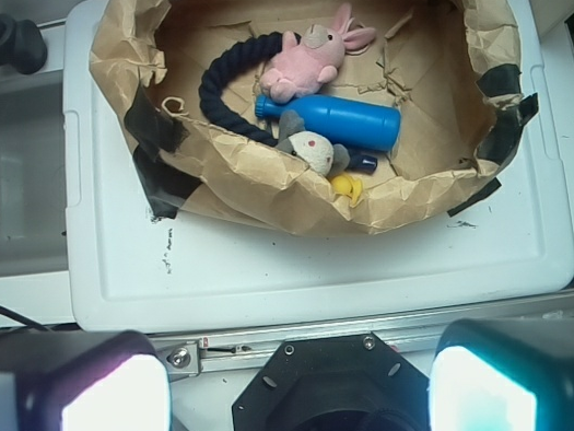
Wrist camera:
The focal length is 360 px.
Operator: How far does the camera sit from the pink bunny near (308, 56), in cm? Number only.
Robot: 27.5
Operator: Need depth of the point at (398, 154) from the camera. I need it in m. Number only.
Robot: 0.286
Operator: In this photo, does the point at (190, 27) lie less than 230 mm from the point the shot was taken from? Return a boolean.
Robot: False
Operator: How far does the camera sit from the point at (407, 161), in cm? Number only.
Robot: 28.4
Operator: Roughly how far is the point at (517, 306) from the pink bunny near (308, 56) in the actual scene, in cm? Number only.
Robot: 25.9
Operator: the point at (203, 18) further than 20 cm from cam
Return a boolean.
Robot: True
